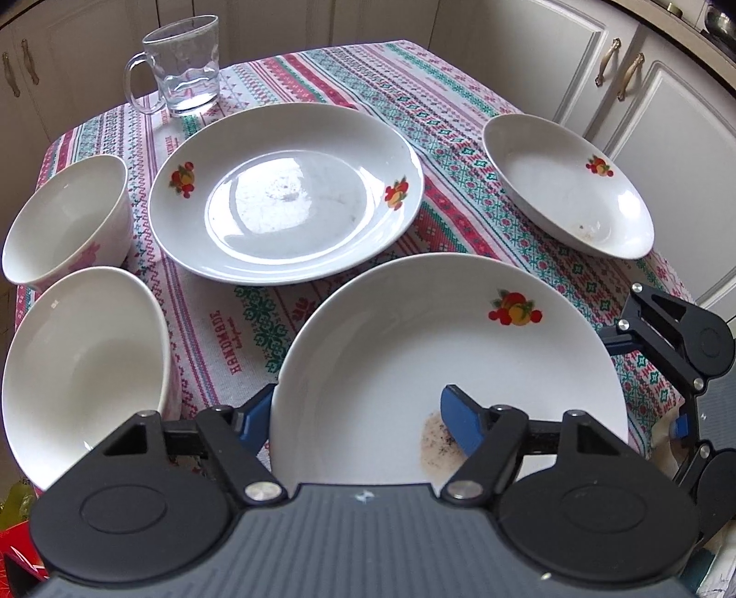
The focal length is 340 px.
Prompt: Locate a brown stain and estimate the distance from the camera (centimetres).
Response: <439, 448>, 15 cm

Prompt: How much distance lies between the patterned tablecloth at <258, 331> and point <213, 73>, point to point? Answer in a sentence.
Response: From the patterned tablecloth at <258, 331> to point <213, 73> it is 28 cm.

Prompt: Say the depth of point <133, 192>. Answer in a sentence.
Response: The distance from the camera to point <133, 192> is 22 cm.

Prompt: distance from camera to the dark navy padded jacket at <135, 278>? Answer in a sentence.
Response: I can't find the dark navy padded jacket in this picture.

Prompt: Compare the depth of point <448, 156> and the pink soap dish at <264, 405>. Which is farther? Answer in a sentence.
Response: I don't see any pink soap dish in this image.

